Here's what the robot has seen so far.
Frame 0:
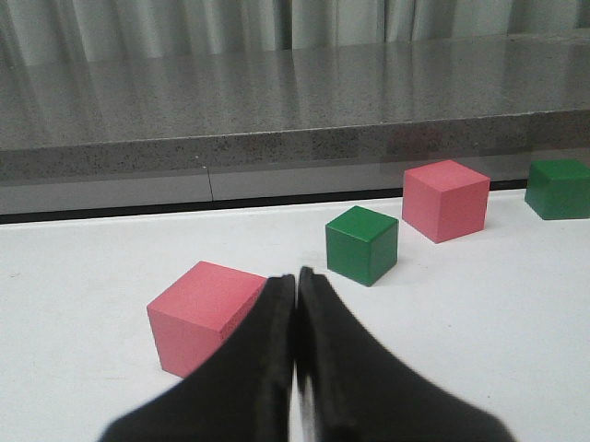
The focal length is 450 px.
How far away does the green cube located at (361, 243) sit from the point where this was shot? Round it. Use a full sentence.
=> The depth of the green cube located at (361, 243) is 38cm.
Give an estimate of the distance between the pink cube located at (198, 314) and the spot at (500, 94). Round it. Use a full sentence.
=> Measured point to point, the pink cube located at (198, 314) and the spot at (500, 94) are 48cm apart.
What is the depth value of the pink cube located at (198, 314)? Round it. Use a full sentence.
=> The camera sees the pink cube located at (198, 314) at a depth of 29cm.
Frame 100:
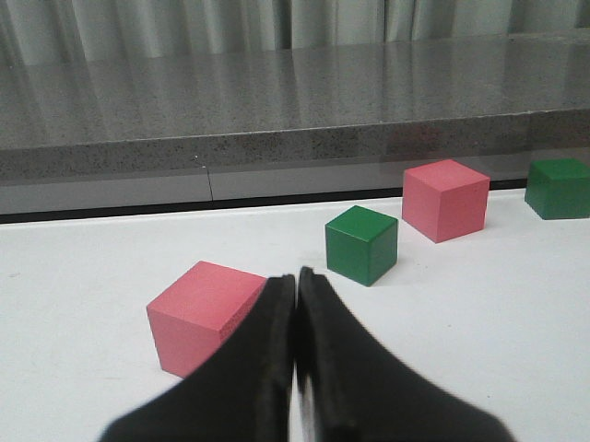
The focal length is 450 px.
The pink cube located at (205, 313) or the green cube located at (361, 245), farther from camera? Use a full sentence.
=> As for the pink cube located at (205, 313) and the green cube located at (361, 245), the farther away is the green cube.
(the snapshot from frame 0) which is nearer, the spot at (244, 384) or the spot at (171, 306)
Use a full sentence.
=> Of the spot at (244, 384) and the spot at (171, 306), the one in front from the camera's view is the spot at (244, 384).
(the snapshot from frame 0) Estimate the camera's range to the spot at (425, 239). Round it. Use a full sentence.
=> The distance from the camera to the spot at (425, 239) is 46cm.
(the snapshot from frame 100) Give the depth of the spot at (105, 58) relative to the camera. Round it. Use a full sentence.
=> The spot at (105, 58) has a depth from the camera of 105cm.
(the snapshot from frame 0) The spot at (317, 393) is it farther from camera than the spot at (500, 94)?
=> No
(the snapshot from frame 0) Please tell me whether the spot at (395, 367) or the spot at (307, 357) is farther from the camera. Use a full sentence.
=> Between the spot at (307, 357) and the spot at (395, 367), the one that lies farther from the camera is the spot at (307, 357).
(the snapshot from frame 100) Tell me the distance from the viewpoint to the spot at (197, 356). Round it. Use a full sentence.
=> From where the picture was taken, the spot at (197, 356) is about 30cm away.
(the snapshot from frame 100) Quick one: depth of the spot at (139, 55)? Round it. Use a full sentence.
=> From where the picture was taken, the spot at (139, 55) is about 107cm away.
